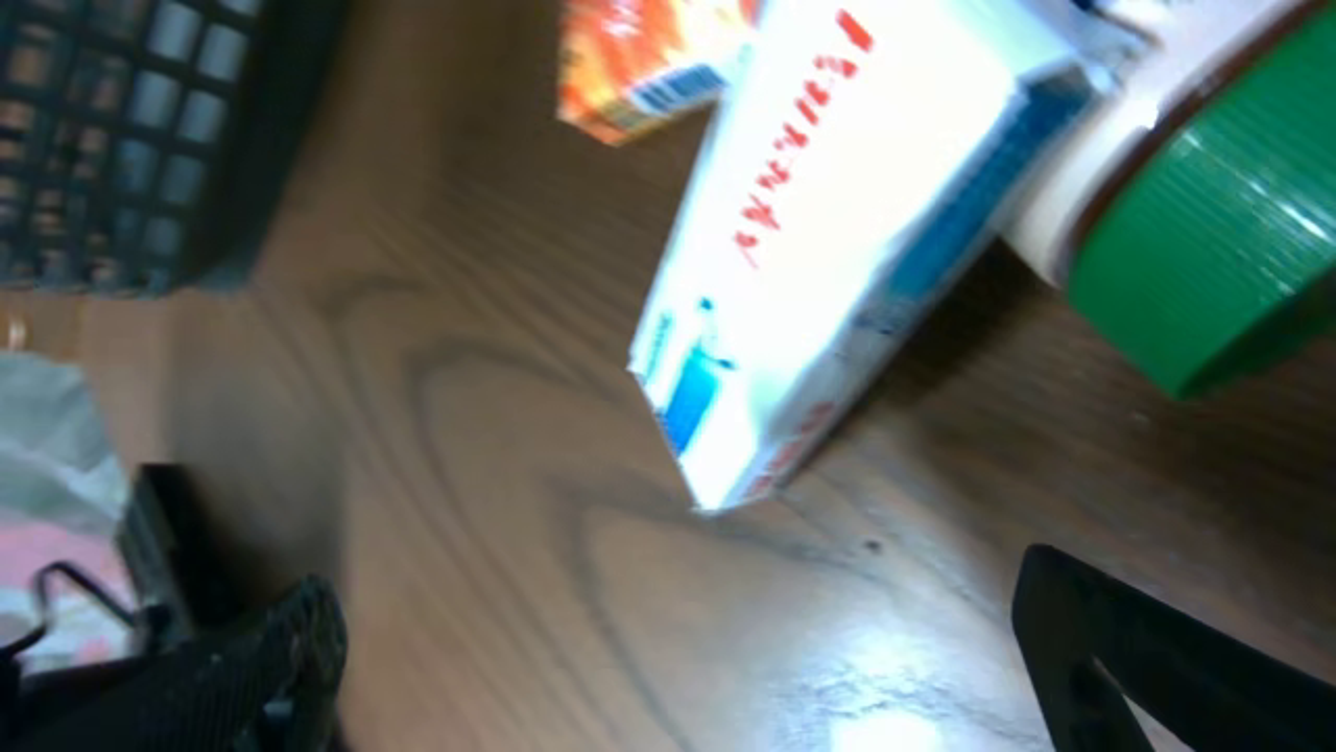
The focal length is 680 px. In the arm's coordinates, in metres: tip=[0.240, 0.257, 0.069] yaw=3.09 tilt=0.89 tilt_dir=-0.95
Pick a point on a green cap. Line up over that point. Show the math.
Green cap: at (1203, 264)
Going straight down, the gripper lands at: (878, 585)
Gap right in the image ≈ 0.067 m
Gap up in the image ≈ 0.046 m
Image right, in the arm's axes = (cos(yaw), sin(yaw)) = (cos(3.09), sin(3.09)) = (-0.999, 0.052)
Image up, in the arm's axes = (-sin(yaw), cos(yaw)) = (-0.052, -0.999)
Move = gap right * image right + gap up * image up = 0.067 * (-0.999, 0.052) + 0.046 * (-0.052, -0.999) = (-0.069, -0.042) m
Target = tip + move = (0.240, 0.257) + (-0.069, -0.042) = (0.171, 0.215) m
Distance to move = sqrt((-0.069)^2 + (-0.042)^2) = 0.081 m
Lined up to begin with (within 0.02 m)? 0.081 >= 0.02, so no
